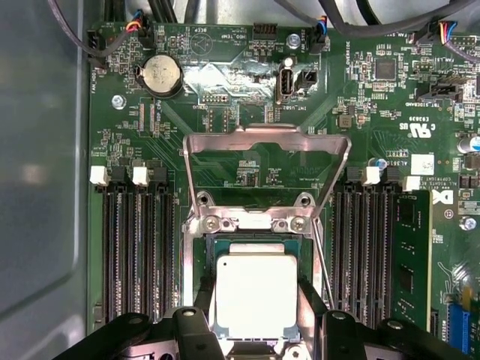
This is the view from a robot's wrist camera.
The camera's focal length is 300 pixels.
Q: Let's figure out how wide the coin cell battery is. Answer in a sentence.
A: I'd estimate 0.023 m.
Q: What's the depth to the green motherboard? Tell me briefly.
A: Close to 0.162 m.
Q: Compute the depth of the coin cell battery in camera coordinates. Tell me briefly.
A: Somewhere near 0.155 m.
